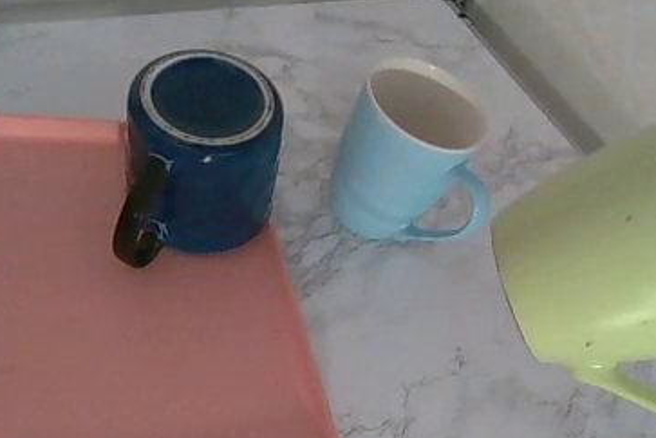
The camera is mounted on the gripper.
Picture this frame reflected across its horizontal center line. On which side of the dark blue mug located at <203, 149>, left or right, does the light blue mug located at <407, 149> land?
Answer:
Right
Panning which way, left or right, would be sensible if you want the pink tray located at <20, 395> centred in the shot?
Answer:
Left
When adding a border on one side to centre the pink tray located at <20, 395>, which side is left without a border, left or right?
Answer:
Right
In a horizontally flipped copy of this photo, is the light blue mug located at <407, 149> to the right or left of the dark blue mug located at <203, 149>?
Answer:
Left
